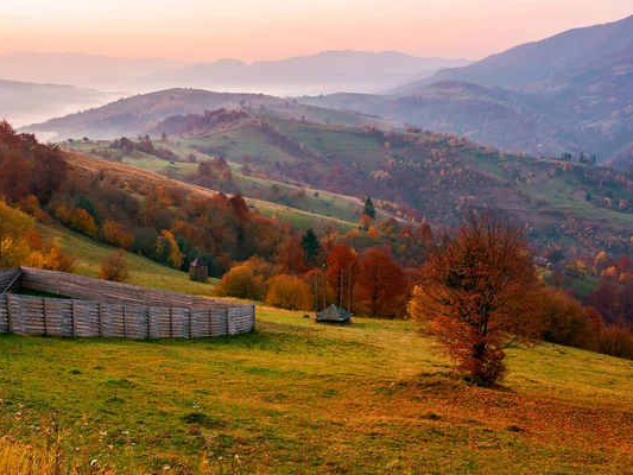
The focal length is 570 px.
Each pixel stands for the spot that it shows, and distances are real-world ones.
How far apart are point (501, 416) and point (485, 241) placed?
8805 mm

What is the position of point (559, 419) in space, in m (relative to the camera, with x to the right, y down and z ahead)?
(9.24, 6.92, 21.96)

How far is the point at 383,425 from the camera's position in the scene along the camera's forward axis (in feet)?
60.2

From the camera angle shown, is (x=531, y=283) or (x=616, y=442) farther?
(x=531, y=283)

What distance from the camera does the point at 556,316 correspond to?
63.2 metres

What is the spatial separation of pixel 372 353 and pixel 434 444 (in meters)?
20.1

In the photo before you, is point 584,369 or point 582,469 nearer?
point 582,469

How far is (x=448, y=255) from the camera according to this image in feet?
90.1

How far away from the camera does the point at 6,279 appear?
3561cm

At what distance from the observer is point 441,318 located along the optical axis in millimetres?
26472

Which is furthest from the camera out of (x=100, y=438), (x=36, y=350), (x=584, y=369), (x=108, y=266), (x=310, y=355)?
(x=108, y=266)

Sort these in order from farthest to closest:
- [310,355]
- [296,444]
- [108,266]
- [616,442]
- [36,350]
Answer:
[108,266] → [310,355] → [36,350] → [616,442] → [296,444]

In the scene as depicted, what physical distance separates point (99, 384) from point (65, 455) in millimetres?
7936

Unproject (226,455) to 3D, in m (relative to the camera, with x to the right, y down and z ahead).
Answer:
(-2.21, 5.35, 14.00)

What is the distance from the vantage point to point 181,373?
2319 cm

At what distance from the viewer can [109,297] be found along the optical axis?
3691 centimetres

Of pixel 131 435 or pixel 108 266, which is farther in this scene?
pixel 108 266

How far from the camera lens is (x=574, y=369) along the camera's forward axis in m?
41.9

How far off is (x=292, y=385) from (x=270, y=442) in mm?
7746

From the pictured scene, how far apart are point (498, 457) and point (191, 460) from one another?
8.81 meters

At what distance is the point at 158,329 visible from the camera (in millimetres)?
32387

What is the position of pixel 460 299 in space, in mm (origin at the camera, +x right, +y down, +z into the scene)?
(6584, 2863, 26415)

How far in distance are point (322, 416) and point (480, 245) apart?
39.6ft
